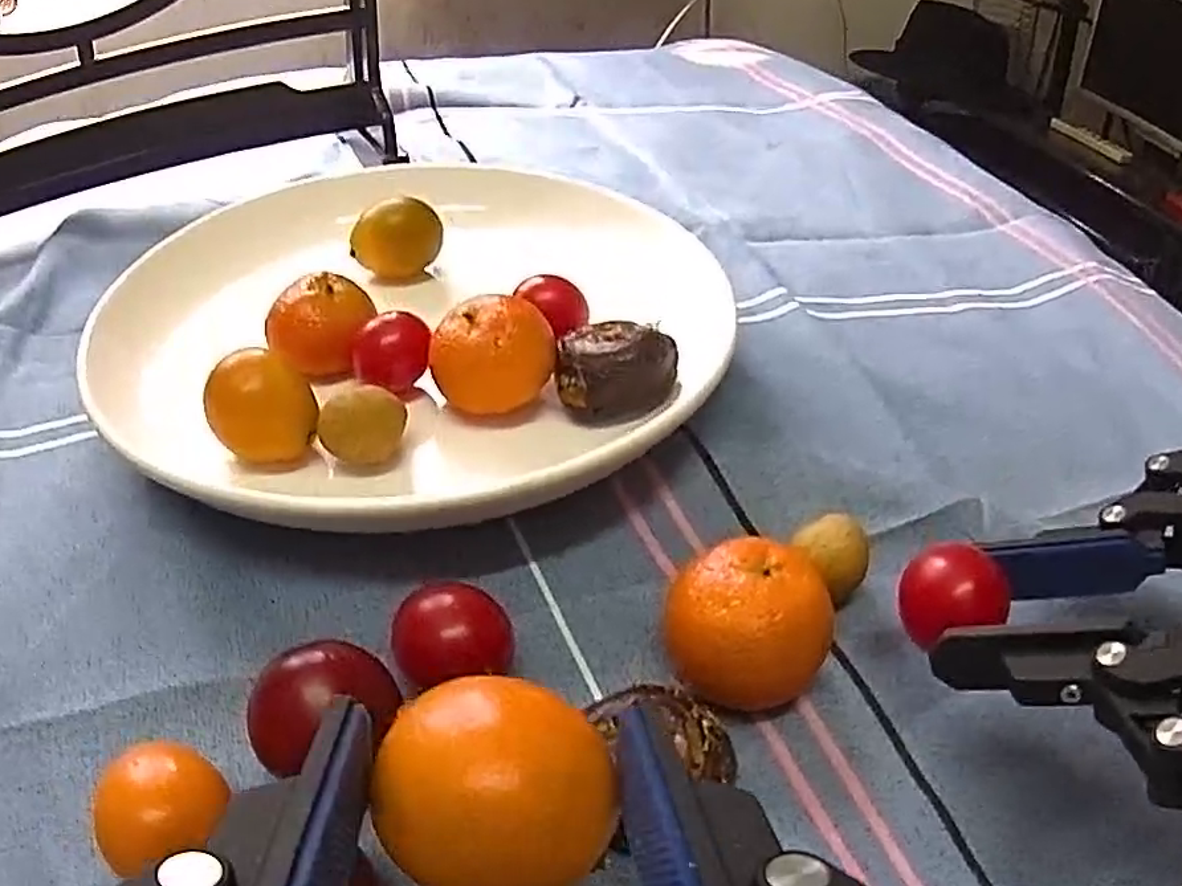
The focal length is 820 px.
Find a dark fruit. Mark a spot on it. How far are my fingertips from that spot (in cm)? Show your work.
Where the fingertips would meet: at (488, 732), depth ≈ 13.1 cm
Dark fruit: at (616, 368), depth ≈ 26.7 cm
Forward = object depth − fingertip depth = 26.7 − 13.1 = 13.6 cm
Right of the fingertips ≈ 4.3 cm
Down from the fingertips ≈ -8.5 cm
Straight-line distance = √(forward² + right² + down²) = √(13.6² + 4.3² + (-8.5)²) = 16.6 cm
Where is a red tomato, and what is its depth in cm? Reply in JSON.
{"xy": [954, 584], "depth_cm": 17.7}
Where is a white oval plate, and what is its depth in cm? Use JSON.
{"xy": [196, 297], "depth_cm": 34.0}
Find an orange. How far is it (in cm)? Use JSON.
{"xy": [490, 782], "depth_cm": 10.8}
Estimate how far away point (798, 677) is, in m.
0.19
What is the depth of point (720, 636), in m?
0.19
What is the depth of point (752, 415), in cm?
29.3
